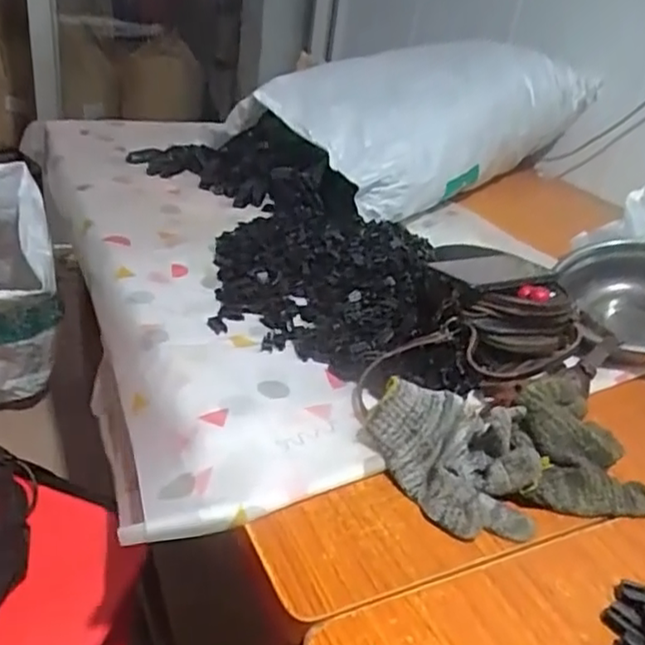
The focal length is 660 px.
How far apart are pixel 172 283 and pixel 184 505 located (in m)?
0.342

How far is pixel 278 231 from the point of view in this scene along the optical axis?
0.948 meters

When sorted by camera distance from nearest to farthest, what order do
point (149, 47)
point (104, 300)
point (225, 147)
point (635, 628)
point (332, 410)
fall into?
point (635, 628) < point (332, 410) < point (104, 300) < point (225, 147) < point (149, 47)

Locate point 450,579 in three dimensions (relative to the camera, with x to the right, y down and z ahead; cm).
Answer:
(9.3, 18.5, 48.0)

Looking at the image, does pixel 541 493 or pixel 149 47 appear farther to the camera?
pixel 149 47

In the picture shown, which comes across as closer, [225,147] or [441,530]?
[441,530]

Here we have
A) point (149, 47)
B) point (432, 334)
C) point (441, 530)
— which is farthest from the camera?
point (149, 47)

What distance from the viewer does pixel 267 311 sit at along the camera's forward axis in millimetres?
768

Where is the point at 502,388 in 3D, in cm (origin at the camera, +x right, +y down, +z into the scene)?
(17.7, 6.5, 65.0)

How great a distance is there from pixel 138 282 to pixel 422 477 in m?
0.426

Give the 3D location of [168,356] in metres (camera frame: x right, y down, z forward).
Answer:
(-0.156, 0.034, 0.674)

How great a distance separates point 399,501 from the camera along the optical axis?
540 millimetres

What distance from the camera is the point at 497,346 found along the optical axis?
711 mm

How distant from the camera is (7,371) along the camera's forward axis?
1268 millimetres

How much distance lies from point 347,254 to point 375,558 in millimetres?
473

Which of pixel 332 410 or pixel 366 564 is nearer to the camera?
pixel 366 564

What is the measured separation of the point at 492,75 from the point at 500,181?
239 mm

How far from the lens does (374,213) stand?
1.014 m

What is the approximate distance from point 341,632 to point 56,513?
402 millimetres

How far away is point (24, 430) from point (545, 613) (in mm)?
1229

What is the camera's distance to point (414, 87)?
1.085 metres

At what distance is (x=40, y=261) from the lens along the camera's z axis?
111.3 centimetres

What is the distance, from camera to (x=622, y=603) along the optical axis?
0.473 meters
